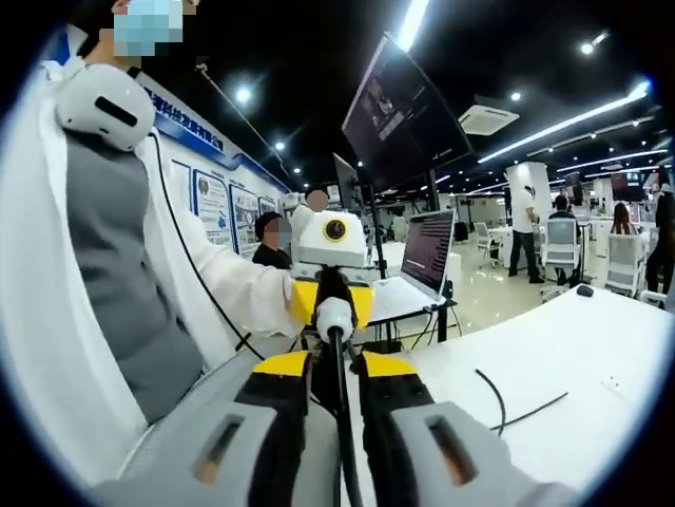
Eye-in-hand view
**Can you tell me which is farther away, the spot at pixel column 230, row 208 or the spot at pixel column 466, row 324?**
The spot at pixel column 230, row 208

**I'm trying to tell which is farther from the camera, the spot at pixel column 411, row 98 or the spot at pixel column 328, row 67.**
The spot at pixel column 328, row 67

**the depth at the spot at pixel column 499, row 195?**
4.47 meters

